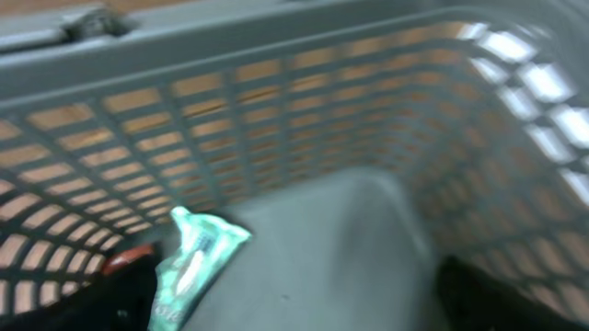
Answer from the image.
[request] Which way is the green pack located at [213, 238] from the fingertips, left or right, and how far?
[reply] 8.4 cm left
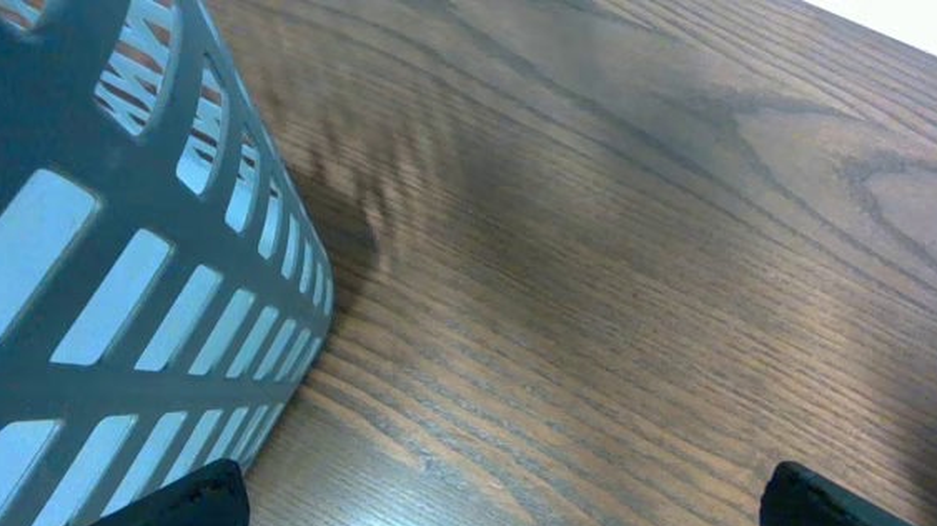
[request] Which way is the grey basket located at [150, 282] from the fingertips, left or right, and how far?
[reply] 6.4 cm left
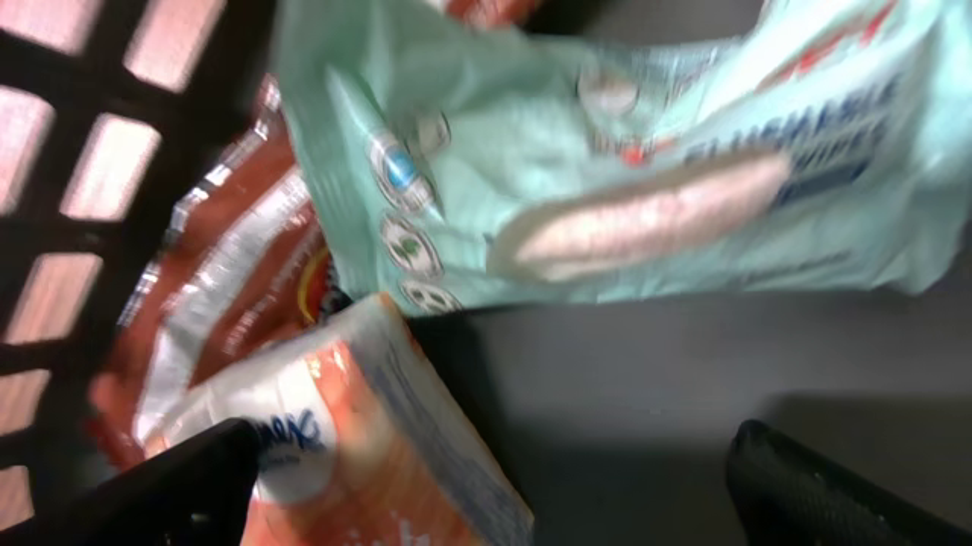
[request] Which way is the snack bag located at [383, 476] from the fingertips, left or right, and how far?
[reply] 1.9 cm left
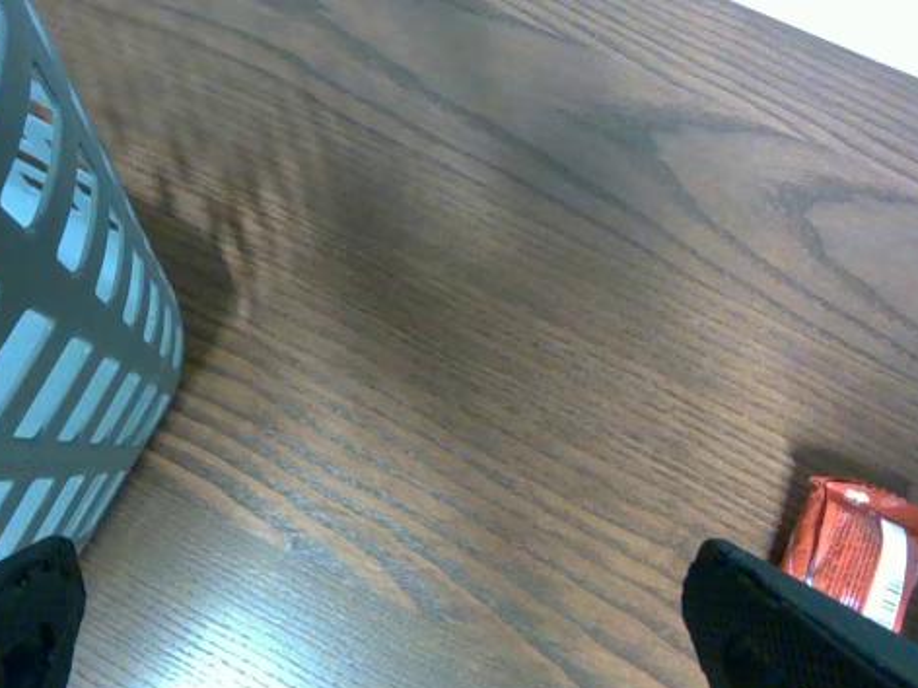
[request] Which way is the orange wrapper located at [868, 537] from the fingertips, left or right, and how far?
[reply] 19.1 cm right
